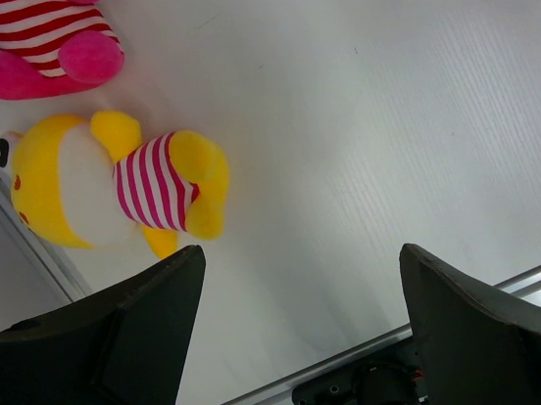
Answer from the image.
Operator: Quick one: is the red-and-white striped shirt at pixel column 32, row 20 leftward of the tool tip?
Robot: Yes.
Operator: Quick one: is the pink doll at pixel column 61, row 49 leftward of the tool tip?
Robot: Yes.
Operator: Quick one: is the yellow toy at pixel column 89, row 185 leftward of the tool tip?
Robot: Yes.
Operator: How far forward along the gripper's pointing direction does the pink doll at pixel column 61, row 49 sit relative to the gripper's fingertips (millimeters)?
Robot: I'd say 175mm.
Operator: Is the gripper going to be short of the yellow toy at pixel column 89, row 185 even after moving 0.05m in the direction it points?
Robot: Yes.
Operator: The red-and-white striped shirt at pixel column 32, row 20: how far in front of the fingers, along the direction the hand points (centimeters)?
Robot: It's 19.5cm.
